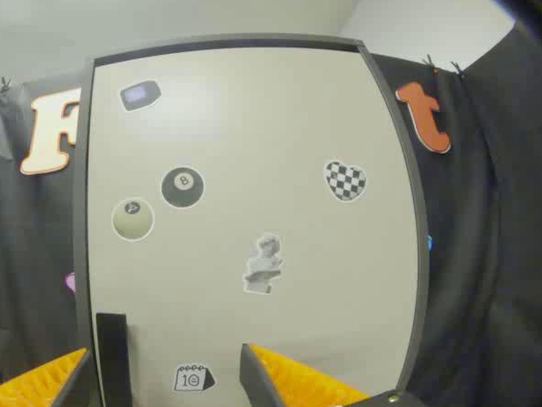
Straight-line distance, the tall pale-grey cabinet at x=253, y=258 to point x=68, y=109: 80 cm.
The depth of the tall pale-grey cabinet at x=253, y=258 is 27 cm.
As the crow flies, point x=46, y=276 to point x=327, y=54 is 82 cm.
